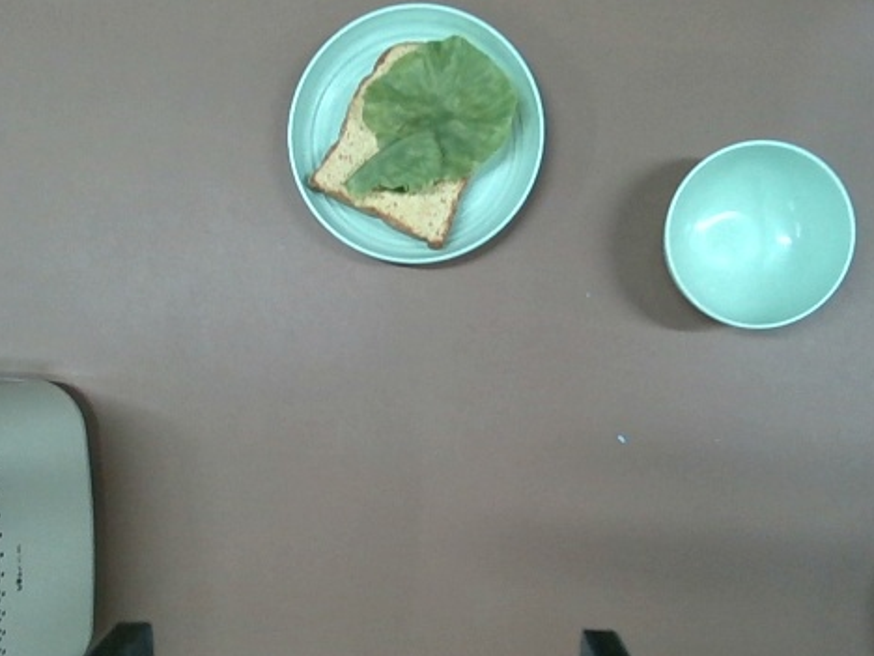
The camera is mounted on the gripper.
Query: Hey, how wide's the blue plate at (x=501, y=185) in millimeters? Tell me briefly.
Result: The blue plate at (x=501, y=185): about 200 mm.
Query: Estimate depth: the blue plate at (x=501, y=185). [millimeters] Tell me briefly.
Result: Close to 565 mm.
